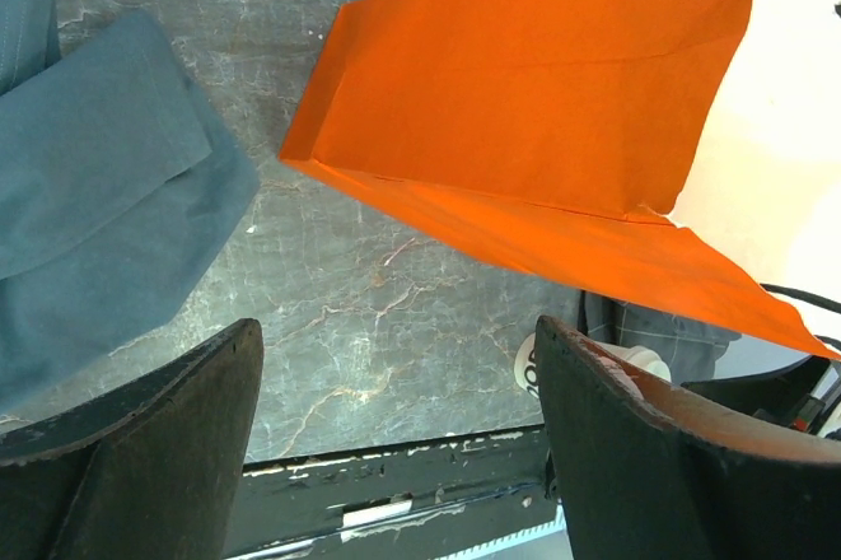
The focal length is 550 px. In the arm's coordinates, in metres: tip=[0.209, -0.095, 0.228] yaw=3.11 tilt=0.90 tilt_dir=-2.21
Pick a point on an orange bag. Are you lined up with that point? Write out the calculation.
Orange bag: pixel (515, 89)
Spot straight below the gripper: (184, 238)
Offset right in the picture ≈ 0.081 m
Offset up in the picture ≈ 0.070 m
Picture right, in the arm's axes = (cos(yaw), sin(yaw)) = (cos(3.11), sin(3.11)) = (-1.000, 0.032)
Picture up, in the arm's axes = (-sin(yaw), cos(yaw)) = (-0.032, -1.000)
Move = offset right * picture right + offset up * picture up = 0.081 * (-1.000, 0.032) + 0.070 * (-0.032, -1.000) = (-0.083, -0.067) m
New position = tip + move = (0.209, -0.095) + (-0.083, -0.067) = (0.126, -0.162) m
Distance to move = sqrt((-0.083)^2 + (-0.067)^2) = 0.107 m
Lined up (within 0.02 m)? 0.107 >= 0.02, so no
